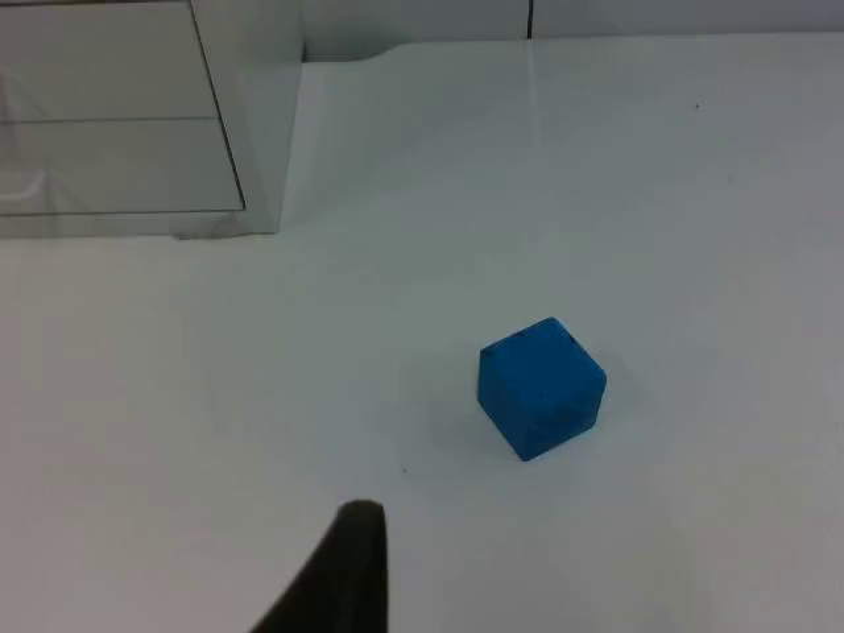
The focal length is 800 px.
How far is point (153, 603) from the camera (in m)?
0.397
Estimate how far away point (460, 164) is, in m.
0.606
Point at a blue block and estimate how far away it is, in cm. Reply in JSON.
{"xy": [541, 388], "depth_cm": 41.4}
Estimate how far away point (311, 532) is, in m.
0.418
